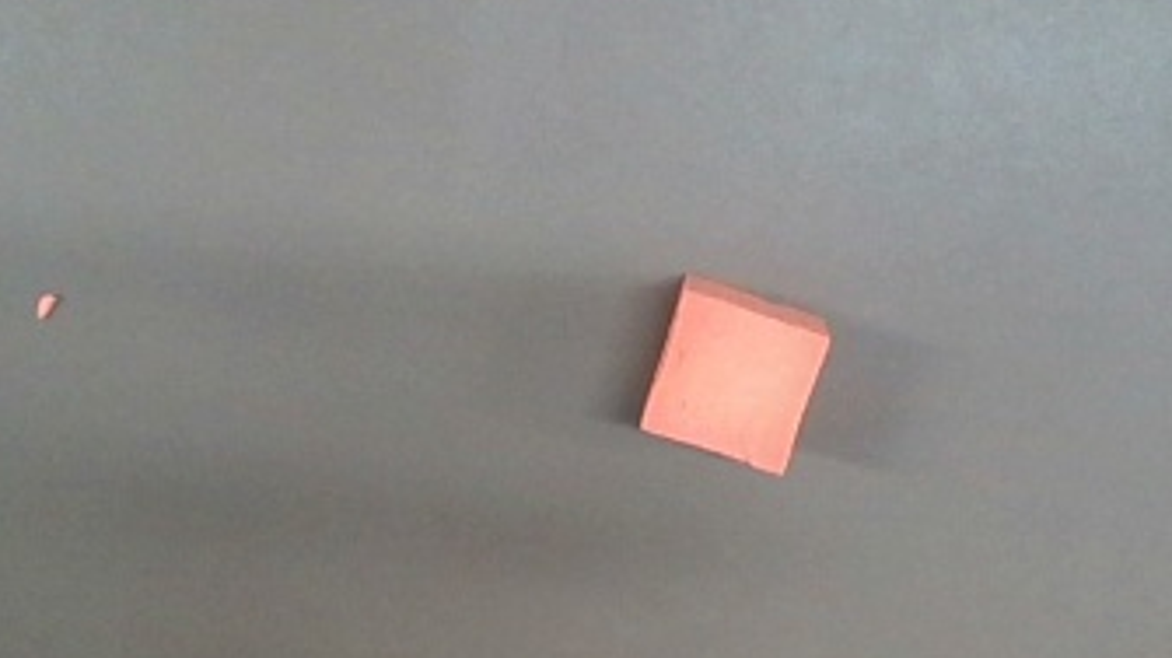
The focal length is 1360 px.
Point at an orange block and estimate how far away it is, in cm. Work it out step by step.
Location: (739, 369)
Opposite edges: (712, 450), (760, 300)
Span in pixels = sqrt((760 - 712)^2 + (450 - 300)^2) = 157 px
True span: about 6.3 cm
Depth = focal length * true span / span in pixels = 1360 * 6.3 / 157 = 54.6 cm
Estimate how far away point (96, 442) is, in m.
0.63
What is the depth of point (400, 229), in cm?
59.5
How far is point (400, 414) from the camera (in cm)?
61.8
